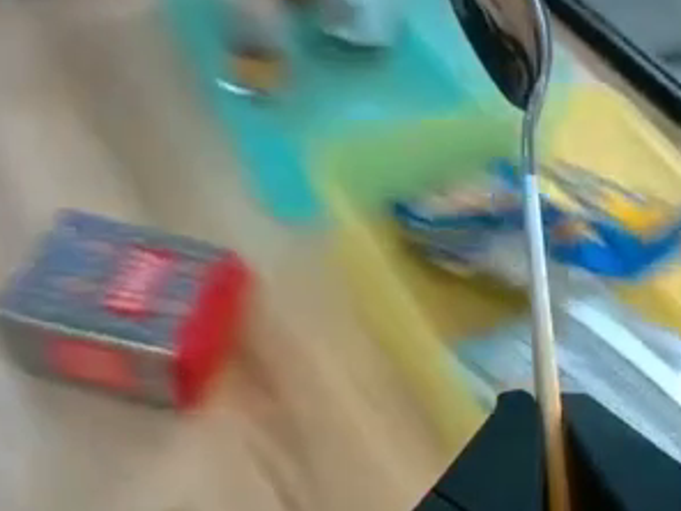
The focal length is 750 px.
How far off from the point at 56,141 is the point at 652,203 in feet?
1.081

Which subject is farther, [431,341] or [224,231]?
[224,231]

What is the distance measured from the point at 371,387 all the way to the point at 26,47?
324 millimetres

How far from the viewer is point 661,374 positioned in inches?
11.70

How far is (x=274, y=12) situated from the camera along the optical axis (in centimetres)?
55.7

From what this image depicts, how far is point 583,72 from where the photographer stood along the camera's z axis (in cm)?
53.6

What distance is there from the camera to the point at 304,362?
36.4cm

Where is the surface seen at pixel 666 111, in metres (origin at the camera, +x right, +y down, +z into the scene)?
(0.234, -0.105, 0.515)

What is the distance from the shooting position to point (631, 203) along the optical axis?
1.178 ft

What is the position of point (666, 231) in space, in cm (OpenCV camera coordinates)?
(15.5, -1.2, 33.8)

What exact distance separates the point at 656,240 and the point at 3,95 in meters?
0.381

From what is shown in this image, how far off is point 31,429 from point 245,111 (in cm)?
23.2

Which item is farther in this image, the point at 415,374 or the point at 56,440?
the point at 415,374

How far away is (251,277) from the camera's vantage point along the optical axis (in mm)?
399

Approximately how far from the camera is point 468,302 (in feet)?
1.283

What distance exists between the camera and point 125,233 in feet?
1.170

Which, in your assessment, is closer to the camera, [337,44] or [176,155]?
[176,155]
